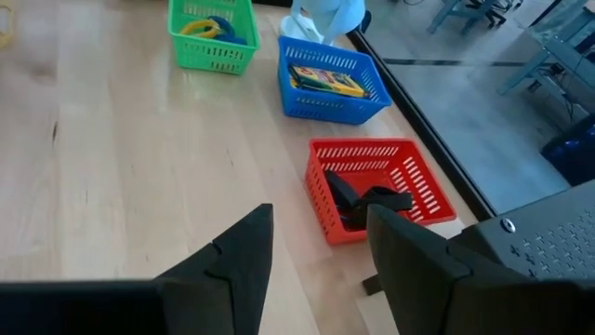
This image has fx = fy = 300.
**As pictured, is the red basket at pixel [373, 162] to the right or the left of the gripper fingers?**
Right

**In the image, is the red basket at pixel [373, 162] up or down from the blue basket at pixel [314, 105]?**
Down

